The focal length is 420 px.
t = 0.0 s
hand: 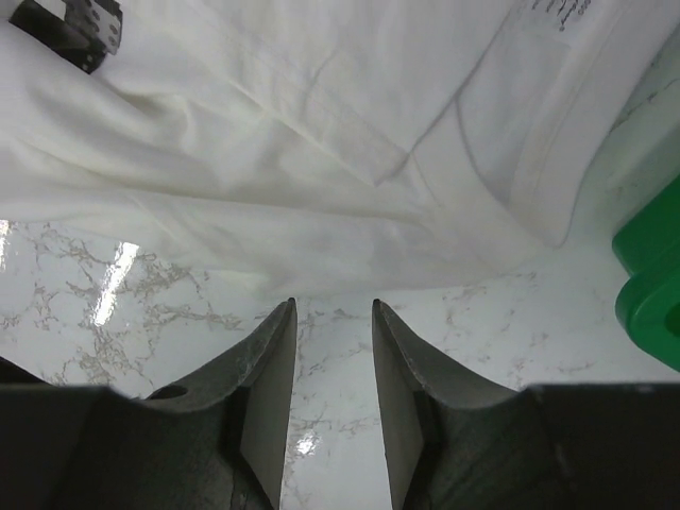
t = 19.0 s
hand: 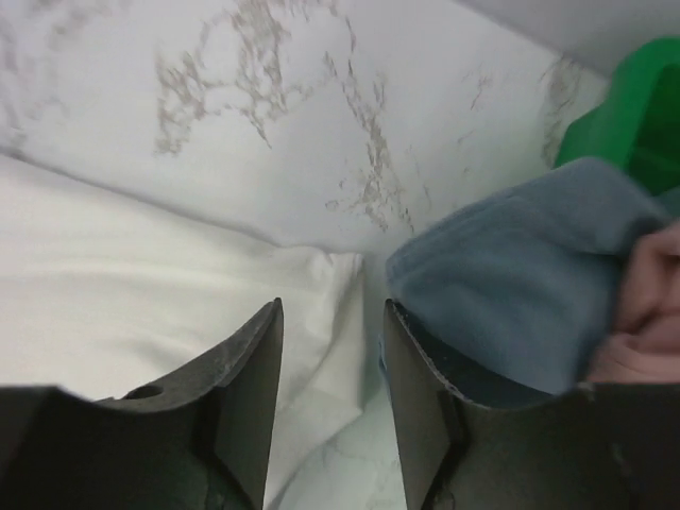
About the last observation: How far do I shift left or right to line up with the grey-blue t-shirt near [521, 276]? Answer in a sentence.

It comes to 2.4 inches right.

